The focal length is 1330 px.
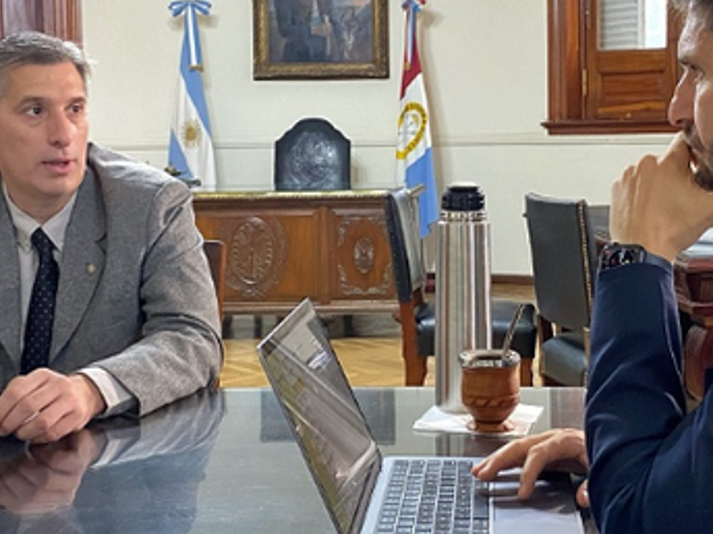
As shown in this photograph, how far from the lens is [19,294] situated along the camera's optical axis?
6.96 feet

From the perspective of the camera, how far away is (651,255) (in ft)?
4.10

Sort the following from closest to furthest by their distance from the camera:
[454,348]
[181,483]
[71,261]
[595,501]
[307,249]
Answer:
[595,501]
[181,483]
[454,348]
[71,261]
[307,249]

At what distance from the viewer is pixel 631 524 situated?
1066mm

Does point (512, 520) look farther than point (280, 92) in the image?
No

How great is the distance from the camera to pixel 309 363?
1362 mm

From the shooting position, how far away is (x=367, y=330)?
7.27 m

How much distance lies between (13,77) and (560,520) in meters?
1.39

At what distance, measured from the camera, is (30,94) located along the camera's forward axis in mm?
2230

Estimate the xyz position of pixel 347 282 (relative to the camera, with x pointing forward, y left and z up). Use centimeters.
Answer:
(684, 5, -8)

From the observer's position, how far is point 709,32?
119cm

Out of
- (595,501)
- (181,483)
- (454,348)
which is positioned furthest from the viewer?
(454,348)

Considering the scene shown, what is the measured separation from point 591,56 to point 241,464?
694cm

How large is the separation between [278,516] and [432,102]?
23.5ft

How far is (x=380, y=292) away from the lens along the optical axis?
6810 mm

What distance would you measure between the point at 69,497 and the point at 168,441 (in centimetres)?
27

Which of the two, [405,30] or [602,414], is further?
[405,30]

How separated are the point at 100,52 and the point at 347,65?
5.03 feet

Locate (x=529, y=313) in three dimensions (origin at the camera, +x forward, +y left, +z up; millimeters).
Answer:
(4817, -627, -169)

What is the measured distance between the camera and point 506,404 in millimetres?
1618

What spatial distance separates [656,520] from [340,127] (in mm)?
7345

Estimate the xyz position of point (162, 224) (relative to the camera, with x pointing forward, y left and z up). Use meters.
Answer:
(2.16, 0.31, 0.07)
